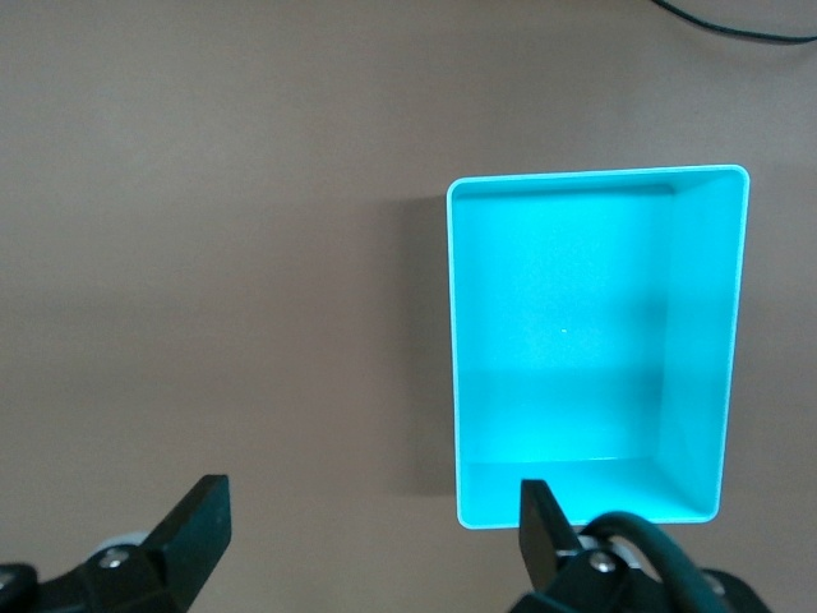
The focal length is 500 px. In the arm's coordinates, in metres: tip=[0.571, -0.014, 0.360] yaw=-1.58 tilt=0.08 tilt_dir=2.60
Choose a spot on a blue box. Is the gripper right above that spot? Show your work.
Blue box: at (596, 280)
Going straight down, the gripper lands at: (412, 300)
Error right in the image ≈ 0.190 m
Error up in the image ≈ 0.021 m
Image right, in the arm's axes = (cos(yaw), sin(yaw)) = (cos(-1.58), sin(-1.58)) = (-0.009, -1.000)
Image up, in the arm's axes = (-sin(yaw), cos(yaw)) = (1.000, -0.009)
Move = error right × image right + error up × image up = 0.190 × (-0.009, -1.000) + 0.021 × (1.000, -0.009) = (0.019, -0.190) m
Target = tip + move = (0.571, -0.014) + (0.019, -0.190) = (0.590, -0.204) m
Distance to move = √(0.019² + (-0.190)²) = 0.191 m
Lined up (within 0.02 m)? 0.191 ≥ 0.02, so no
